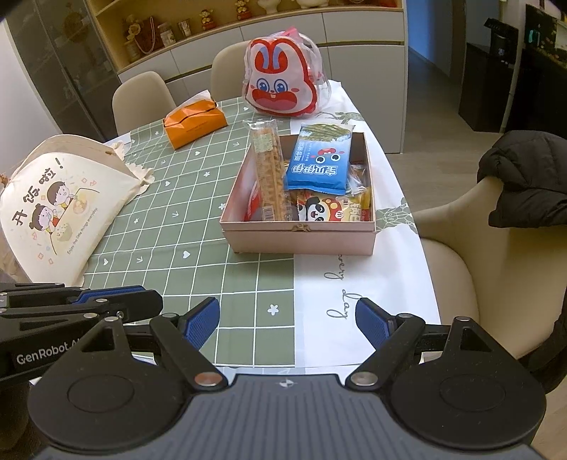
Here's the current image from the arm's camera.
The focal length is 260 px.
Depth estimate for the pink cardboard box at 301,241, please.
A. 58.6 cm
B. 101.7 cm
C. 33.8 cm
C
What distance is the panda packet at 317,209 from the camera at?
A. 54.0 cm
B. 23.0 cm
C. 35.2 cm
C
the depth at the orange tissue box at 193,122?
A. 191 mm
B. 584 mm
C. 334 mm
B
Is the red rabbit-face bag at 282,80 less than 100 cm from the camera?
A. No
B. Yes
B
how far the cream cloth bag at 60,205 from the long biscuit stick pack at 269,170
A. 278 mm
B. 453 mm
B
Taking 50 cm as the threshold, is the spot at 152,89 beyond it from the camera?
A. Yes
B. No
A
